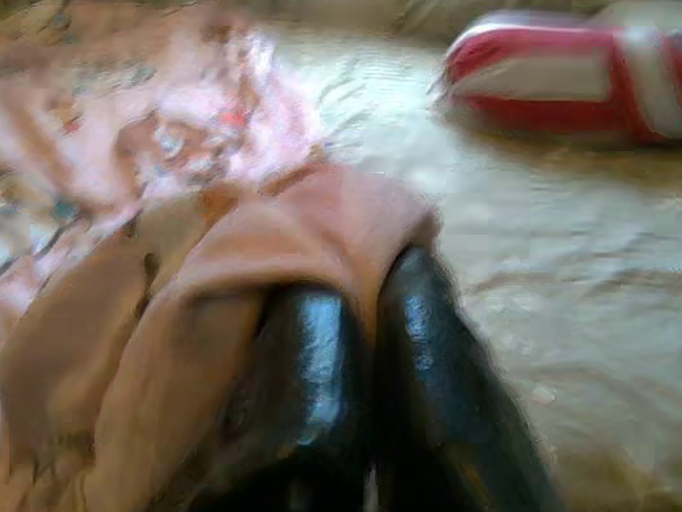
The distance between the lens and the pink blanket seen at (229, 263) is 0.076 m.
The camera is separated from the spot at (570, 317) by 0.630 m.
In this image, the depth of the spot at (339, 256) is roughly 0.076 m.
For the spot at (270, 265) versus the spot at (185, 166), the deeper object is the spot at (185, 166).
